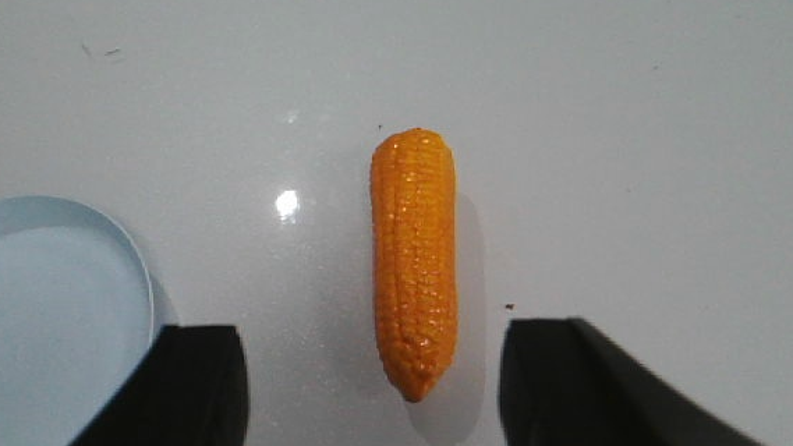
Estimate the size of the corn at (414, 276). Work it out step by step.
Actual size ≈ 13.3 cm
Edges: (412, 130), (416, 402)
Apparent size = √((416 − 412)² + (402 − 130)²) = 272 px
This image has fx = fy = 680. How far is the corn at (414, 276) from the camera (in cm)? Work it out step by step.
Depth = focal length × actual size / apparent size = 680 × 13.3 / 272 = 33.2 cm
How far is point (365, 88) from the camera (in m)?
0.427
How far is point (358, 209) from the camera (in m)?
0.386
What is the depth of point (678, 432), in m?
0.080
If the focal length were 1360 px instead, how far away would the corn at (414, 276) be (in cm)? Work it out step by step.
Depth = focal length × actual size / apparent size = 1360 × 13.3 / 272 = 66.5 cm
